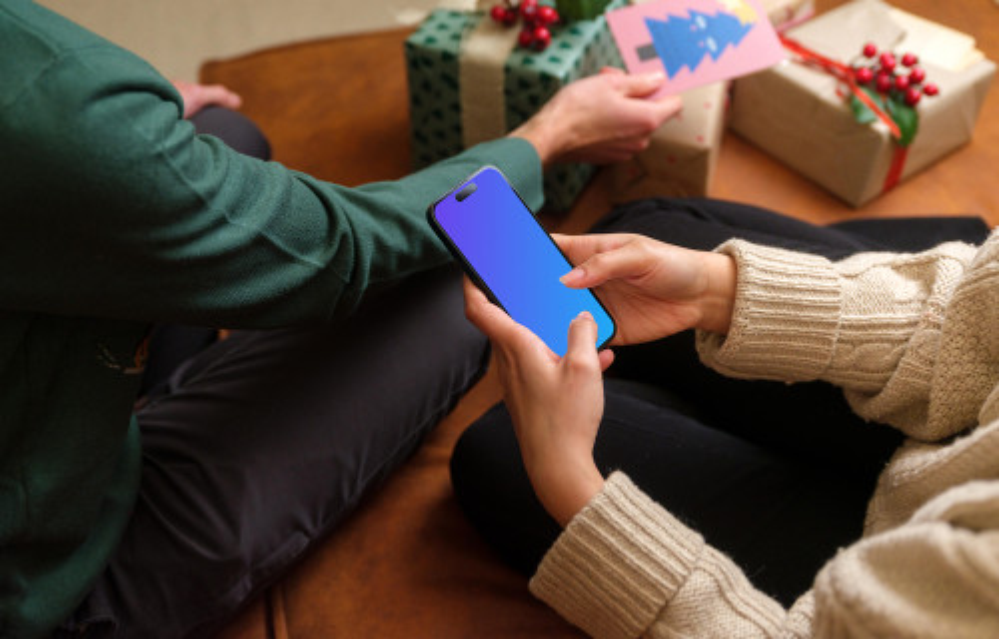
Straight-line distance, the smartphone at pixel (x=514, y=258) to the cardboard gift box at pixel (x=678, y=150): 31.5 cm.
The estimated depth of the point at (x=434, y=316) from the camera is 86.7 cm.
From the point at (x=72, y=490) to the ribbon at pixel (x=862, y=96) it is 72.0 cm.
